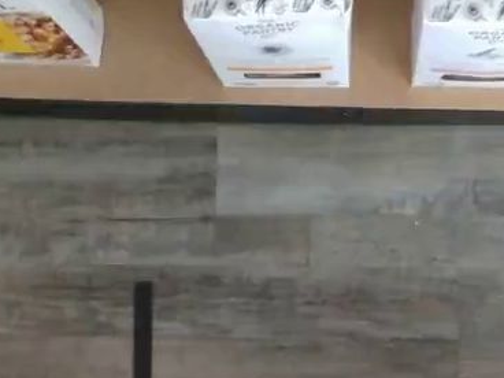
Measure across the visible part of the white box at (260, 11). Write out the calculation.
Physical size ≈ 12.3 cm
Endpoints: (184, 11), (351, 11)
Apparent size = 351 − 184 = 167 px
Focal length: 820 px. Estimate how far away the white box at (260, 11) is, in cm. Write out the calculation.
Distance = focal length × physical size ÷ apparent size = 820 × 12.3 ÷ 167 = 60.4 cm
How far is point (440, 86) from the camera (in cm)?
77.3
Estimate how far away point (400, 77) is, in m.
0.782
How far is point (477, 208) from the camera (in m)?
0.832
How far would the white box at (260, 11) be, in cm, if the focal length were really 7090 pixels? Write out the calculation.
Distance = focal length × physical size ÷ apparent size = 7090 × 12.3 ÷ 167 = 522.2 cm
